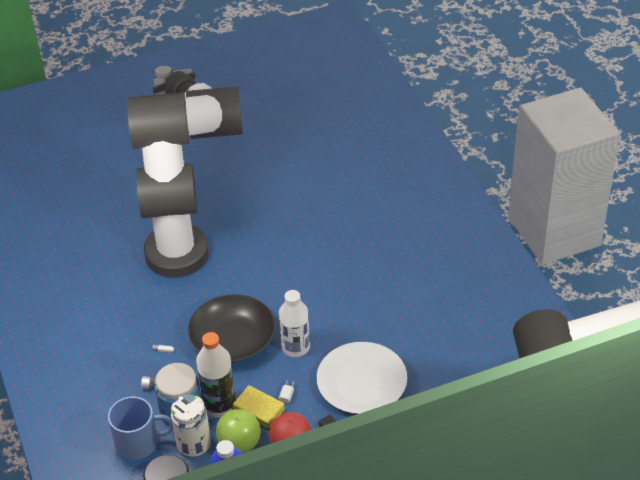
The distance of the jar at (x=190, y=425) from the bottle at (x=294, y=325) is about 1.0 feet.
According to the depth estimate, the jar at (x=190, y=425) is 8.2 feet from the camera.
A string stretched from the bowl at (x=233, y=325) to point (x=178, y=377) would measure 0.8 feet.
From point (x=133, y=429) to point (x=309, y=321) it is 1.4 feet.
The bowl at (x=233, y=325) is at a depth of 9.1 feet.
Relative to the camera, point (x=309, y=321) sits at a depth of 9.1 feet.
